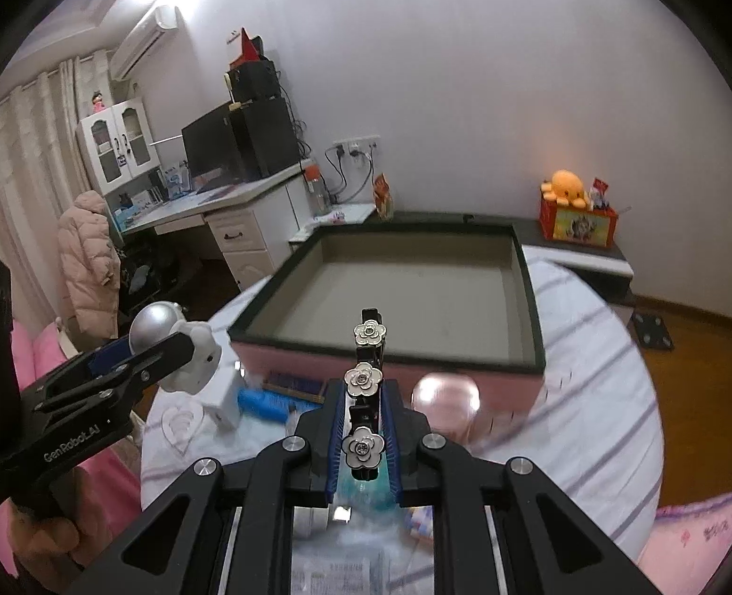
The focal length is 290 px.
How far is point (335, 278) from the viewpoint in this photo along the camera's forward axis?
1.317ft

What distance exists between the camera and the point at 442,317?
303mm

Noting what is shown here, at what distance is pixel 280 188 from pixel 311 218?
258 millimetres

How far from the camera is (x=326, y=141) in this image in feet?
4.298

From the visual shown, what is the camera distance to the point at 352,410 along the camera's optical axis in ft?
0.359

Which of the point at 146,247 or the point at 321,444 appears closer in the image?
the point at 321,444

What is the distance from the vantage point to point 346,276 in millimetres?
401

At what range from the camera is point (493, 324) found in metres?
0.281

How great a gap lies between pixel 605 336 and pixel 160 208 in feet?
7.674

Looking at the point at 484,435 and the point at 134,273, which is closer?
the point at 484,435

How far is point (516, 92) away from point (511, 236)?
40.34 inches

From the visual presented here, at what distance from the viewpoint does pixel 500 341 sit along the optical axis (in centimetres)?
26.1

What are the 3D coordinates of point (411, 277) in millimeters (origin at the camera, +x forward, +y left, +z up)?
(371, -58, 26)

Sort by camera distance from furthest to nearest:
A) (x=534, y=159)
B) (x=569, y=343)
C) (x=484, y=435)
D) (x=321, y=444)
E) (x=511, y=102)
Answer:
(x=534, y=159)
(x=511, y=102)
(x=569, y=343)
(x=484, y=435)
(x=321, y=444)

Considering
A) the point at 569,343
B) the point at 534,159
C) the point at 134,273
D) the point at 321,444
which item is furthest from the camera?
the point at 134,273

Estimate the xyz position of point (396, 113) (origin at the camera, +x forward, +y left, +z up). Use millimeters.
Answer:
(1115, -139, 831)

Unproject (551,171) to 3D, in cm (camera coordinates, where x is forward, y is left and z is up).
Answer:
(99.9, -81.1, 56.7)

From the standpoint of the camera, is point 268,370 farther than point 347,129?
No

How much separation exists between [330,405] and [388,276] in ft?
0.974

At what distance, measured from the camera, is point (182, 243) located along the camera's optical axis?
85.96 inches

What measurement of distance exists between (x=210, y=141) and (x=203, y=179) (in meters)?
0.454

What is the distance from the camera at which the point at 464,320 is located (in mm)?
294

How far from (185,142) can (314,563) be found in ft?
6.631
